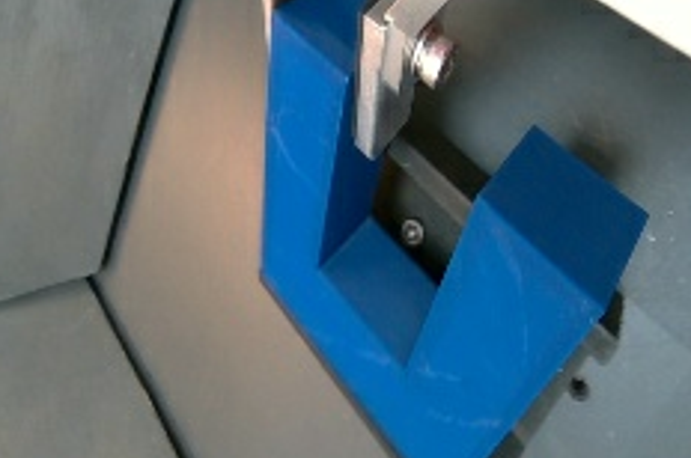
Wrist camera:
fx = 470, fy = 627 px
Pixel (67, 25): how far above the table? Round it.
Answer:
5 cm.
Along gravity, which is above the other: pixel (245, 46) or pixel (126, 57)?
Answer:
Pixel (126, 57).
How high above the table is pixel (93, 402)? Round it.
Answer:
3 cm.
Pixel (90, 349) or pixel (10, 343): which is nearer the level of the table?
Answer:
Pixel (90, 349).
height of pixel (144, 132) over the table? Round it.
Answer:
0 cm.
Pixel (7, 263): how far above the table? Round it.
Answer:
5 cm.
